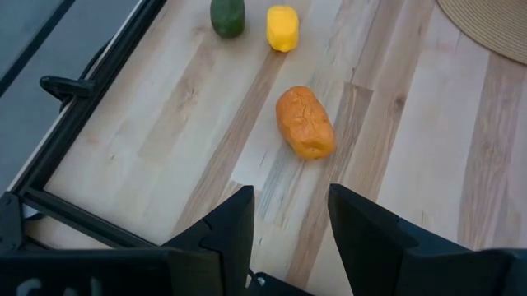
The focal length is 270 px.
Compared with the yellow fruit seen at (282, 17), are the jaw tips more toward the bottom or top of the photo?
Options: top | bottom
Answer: bottom
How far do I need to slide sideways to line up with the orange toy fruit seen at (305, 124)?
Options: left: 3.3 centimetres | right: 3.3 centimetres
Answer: right: 3.3 centimetres
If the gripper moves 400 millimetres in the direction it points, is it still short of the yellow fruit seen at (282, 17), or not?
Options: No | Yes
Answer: No
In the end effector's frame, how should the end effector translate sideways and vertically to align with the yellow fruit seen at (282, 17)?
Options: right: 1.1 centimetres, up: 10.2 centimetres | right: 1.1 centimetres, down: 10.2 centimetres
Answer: right: 1.1 centimetres, up: 10.2 centimetres
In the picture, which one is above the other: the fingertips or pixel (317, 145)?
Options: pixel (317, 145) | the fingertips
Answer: pixel (317, 145)
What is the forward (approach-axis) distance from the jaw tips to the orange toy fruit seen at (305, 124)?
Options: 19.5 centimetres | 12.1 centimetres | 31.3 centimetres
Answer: 19.5 centimetres
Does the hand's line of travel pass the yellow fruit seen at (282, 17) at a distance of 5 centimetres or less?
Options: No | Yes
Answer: No
